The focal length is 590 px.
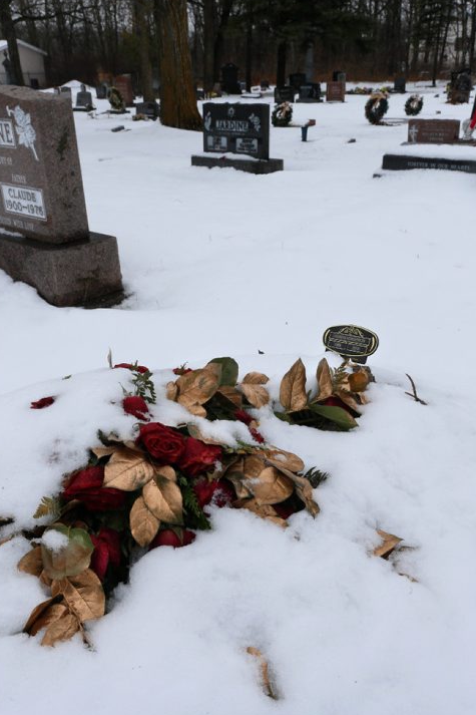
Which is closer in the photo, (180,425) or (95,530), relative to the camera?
(95,530)

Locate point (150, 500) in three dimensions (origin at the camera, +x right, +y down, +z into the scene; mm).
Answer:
(-238, 392, 1607)

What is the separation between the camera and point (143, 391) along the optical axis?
6.54 ft

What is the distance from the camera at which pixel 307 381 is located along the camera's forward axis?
2.48m

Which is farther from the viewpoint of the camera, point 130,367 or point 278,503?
point 130,367

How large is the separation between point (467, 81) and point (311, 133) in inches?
471

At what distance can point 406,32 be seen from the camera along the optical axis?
45.8m

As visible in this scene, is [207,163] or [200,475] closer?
[200,475]

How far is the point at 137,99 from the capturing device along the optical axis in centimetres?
3248

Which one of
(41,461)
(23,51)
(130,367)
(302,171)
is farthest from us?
(23,51)

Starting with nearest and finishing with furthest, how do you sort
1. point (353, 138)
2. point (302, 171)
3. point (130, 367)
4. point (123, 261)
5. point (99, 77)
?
point (130, 367)
point (123, 261)
point (302, 171)
point (353, 138)
point (99, 77)

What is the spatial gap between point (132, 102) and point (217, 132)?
18.5 metres

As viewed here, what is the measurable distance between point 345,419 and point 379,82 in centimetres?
4131

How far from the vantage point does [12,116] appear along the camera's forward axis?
179 inches

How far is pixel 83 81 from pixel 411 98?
30.4 metres

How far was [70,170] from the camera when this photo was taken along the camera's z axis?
15.2 ft

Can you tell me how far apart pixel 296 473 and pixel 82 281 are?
342 cm

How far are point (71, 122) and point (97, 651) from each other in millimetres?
4150

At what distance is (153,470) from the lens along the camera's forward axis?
167 centimetres

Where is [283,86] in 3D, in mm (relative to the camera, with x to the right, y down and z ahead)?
(2126, -12745, 27991)

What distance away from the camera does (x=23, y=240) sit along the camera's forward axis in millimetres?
4961

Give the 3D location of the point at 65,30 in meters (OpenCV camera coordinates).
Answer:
(-13.62, -25.80, 47.00)

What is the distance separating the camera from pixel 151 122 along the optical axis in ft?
60.1
